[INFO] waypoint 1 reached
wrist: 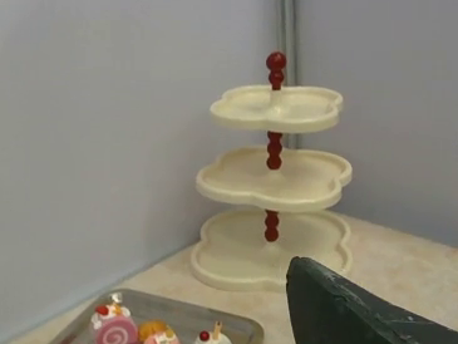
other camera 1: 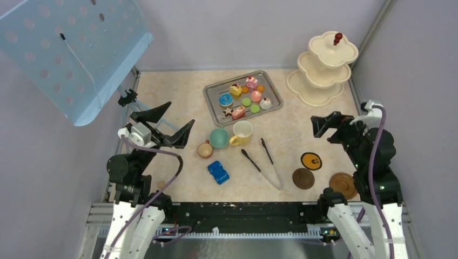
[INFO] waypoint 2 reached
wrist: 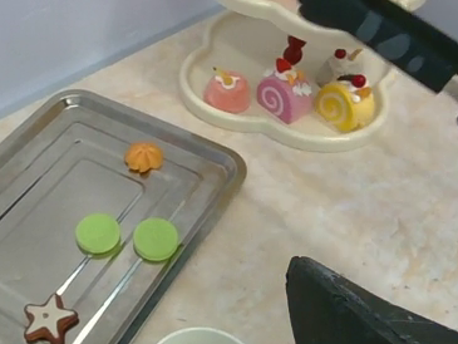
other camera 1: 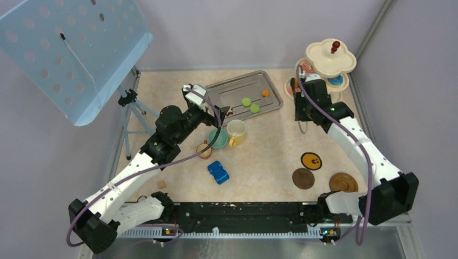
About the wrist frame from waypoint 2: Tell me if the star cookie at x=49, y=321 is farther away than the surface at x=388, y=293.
no
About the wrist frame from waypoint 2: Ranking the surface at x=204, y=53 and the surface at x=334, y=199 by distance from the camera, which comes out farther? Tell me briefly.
The more distant is the surface at x=204, y=53.
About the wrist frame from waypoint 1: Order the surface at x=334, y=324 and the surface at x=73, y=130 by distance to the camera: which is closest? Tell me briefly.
Pretty sure it's the surface at x=334, y=324.
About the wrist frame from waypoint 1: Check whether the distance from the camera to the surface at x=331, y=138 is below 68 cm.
no
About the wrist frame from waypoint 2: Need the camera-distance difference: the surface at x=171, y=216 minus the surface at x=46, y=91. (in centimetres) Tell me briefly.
-13.0 cm.
